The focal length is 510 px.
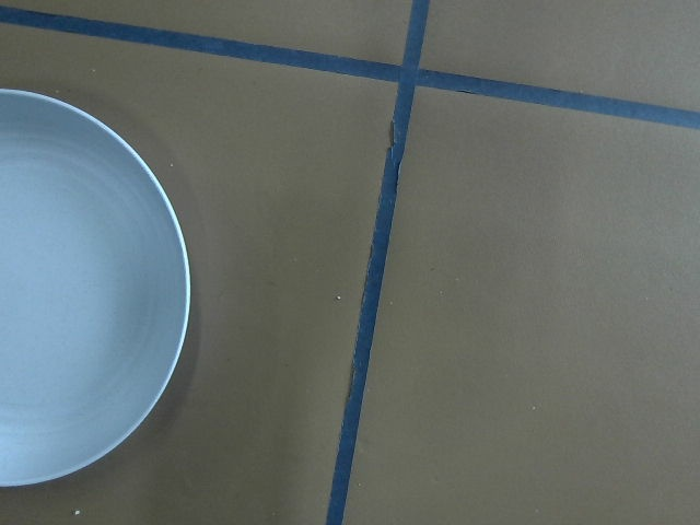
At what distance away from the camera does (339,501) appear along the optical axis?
0.315m

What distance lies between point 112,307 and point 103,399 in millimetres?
55

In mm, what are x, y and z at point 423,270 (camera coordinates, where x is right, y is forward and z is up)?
(44, 311, -6)

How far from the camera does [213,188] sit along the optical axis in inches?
12.28

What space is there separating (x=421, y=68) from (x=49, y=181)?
0.236 m

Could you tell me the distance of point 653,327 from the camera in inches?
12.17

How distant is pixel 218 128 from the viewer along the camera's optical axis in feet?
1.019

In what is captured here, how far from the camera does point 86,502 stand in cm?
31.7

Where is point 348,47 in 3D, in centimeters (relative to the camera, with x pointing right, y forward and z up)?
(-0.2, 30.8, 13.0)

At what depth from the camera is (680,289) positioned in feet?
1.011

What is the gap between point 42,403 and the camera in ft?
1.010

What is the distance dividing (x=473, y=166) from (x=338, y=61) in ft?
0.341

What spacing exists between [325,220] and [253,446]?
0.485 feet

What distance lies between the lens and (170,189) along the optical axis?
31.3 cm

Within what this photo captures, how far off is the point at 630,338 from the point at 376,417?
0.534ft

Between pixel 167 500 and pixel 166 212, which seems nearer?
pixel 166 212

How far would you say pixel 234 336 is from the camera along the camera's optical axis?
1.029ft

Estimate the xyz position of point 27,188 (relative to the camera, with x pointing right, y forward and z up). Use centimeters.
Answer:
(-19.7, 30.7, 4.4)

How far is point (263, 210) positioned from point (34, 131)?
142 millimetres
